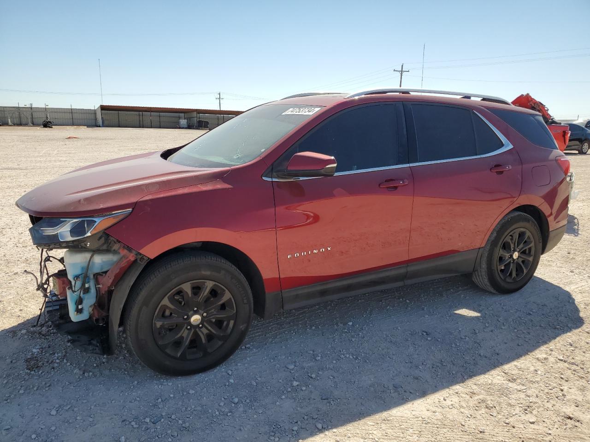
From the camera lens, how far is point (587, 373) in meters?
3.15

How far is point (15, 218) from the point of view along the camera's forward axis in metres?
6.54

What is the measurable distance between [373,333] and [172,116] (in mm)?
64288

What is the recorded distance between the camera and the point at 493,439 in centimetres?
250

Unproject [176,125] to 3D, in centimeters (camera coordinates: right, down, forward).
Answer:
(-1706, -1387, 6325)

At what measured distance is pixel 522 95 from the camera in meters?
14.2

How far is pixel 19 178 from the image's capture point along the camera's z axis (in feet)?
33.3

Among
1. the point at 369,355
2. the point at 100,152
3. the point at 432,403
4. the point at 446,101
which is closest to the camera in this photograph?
the point at 432,403

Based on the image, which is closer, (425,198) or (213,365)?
(213,365)

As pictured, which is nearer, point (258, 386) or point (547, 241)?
point (258, 386)

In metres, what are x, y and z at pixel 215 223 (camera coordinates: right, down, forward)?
(-0.51, 0.02, 2.83)

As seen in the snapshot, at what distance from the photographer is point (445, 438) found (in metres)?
2.50

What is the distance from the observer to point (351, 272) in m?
3.43

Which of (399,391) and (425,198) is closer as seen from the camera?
(399,391)

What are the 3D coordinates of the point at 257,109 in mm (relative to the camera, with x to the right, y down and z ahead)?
(-352, -1044, 4109)

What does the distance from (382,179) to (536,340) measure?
1.84 meters

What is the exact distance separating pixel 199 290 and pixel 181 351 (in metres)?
0.43

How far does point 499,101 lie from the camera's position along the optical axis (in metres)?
4.48

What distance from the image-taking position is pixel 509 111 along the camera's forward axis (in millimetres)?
4352

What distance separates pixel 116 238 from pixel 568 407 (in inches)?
119

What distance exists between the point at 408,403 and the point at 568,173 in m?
3.25

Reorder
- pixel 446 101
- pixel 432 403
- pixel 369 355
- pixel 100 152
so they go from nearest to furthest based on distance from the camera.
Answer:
pixel 432 403, pixel 369 355, pixel 446 101, pixel 100 152

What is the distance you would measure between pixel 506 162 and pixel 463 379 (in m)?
2.11
